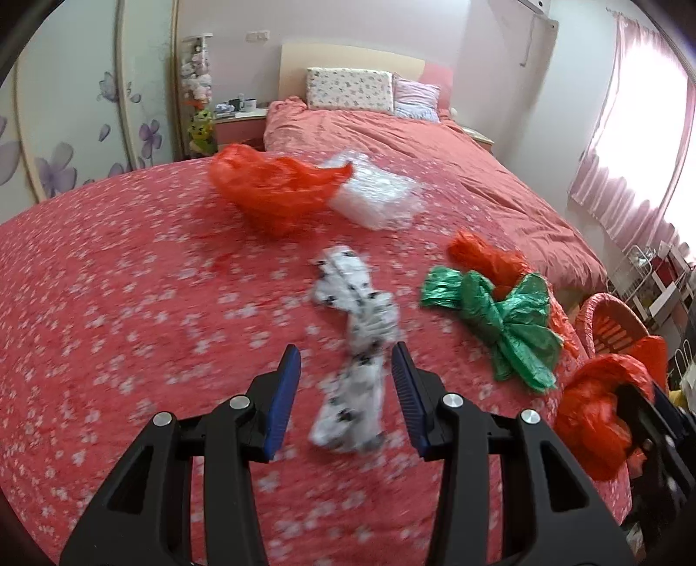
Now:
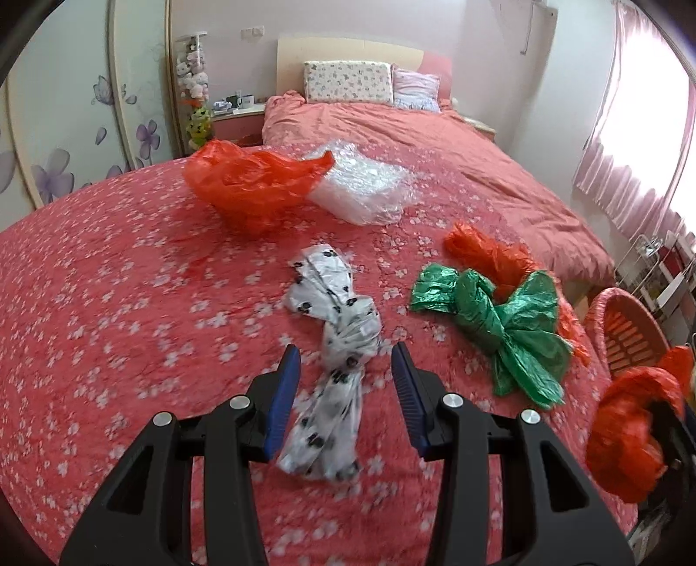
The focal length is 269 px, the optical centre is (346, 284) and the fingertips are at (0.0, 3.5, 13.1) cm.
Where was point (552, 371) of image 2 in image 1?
[545, 361]
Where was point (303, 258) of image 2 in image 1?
[325, 257]
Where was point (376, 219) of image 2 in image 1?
[389, 225]
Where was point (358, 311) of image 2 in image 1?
[379, 303]
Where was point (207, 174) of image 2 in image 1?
[234, 176]
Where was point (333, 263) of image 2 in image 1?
[353, 262]
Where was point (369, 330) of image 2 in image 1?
[390, 319]
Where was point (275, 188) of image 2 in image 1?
[300, 192]
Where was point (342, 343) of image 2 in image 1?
[367, 330]
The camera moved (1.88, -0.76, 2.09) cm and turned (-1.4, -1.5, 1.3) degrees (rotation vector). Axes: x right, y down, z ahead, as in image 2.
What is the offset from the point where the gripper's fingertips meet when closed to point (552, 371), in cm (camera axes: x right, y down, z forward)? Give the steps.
Same point in image 1: (545, 361)
Lens distortion: too large to triangulate
Estimated depth ≈ 13.6 cm
Right of the camera ≈ 14.0 cm
Down from the camera ≈ 5.9 cm
From the fingertips = (right, down, depth) - fingertips = (14.0, 5.9, 13.6) - (0.0, 3.5, 13.1) = (14.0, 2.4, 0.5) cm
Would the fingertips close on that exact spot? no
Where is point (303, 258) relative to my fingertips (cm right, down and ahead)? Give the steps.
Same point in image 1: (325, 257)
Lens distortion: small
Corrected for the turn = (325, 257) rotated by (1.4, 1.5, -1.3) degrees = (331, 251)
Disparity in x = 331 - 303 = 28 px
Pixels from centre = 331 - 346 = -15 px
Depth = (focal length · move right - pixels from centre · move ahead) / disparity = (269 · 1.88 - (-15) · 2.09) / 28 = (505.72 - (-31.35)) / 28 = 537.07 / 28 = 19.2 cm
Right of the camera = (x - centre x) · depth / focal length = (303 - 346) · 19.2 / 269 = -3.1 cm
Down from the camera = (y - centre y) · depth / focal length = (258 - 284) · 19.2 / 269 = -1.9 cm
From the fingertips = (right, down, depth) - fingertips = (-3.1, -1.9, 19.2) - (0.0, 3.5, 13.1) = (-3.1, -5.4, 6.1) cm
Would the fingertips close on that exact spot? no
